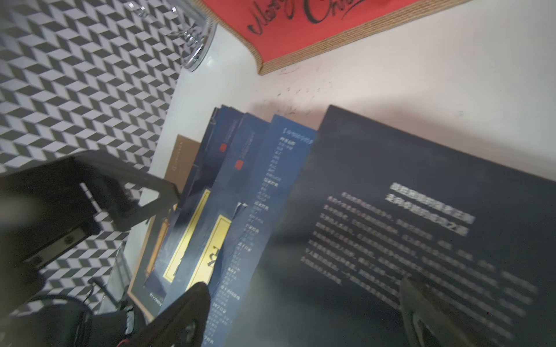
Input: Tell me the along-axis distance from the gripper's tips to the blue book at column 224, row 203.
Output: About 0.067 meters.
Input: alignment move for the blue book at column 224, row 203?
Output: Left 0.050 meters; up 0.002 meters.
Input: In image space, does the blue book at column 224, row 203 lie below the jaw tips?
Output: No.
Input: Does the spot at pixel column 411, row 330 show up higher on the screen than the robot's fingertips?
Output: No.
